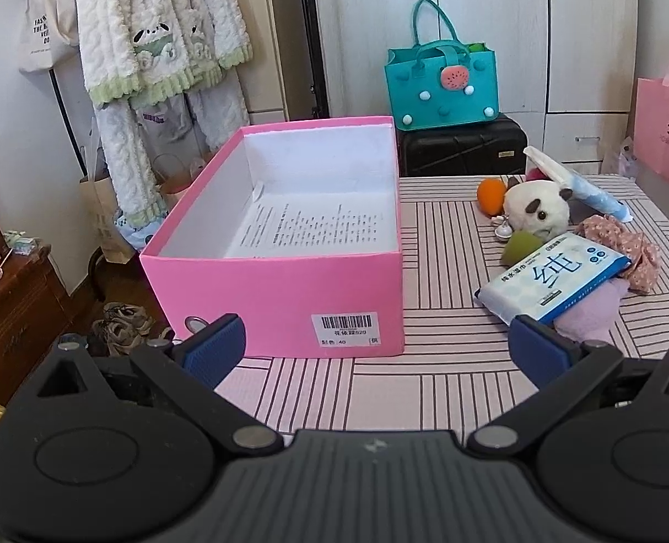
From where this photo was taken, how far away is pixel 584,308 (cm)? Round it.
Approx. 30 cm.

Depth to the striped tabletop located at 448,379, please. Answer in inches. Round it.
Approx. 12 in.

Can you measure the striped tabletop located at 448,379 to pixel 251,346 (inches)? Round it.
Approx. 6 in.

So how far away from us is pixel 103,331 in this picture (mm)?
Approx. 1261 mm.

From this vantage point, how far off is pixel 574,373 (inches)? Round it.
Approx. 3 in.

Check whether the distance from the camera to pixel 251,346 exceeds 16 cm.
Yes.

